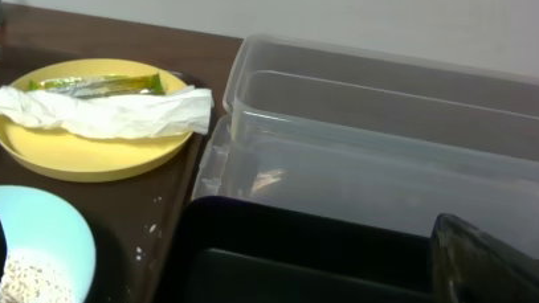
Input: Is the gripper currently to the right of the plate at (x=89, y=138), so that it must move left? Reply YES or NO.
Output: YES
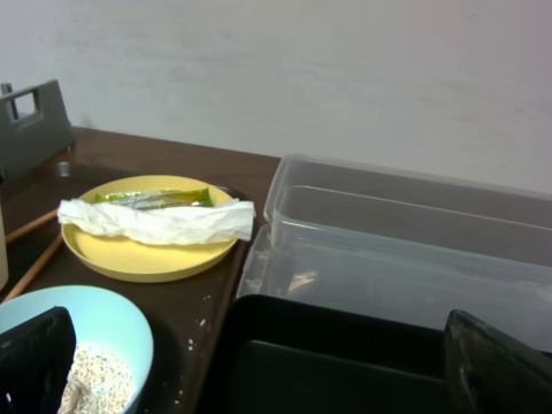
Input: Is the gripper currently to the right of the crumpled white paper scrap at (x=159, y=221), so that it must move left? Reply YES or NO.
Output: YES
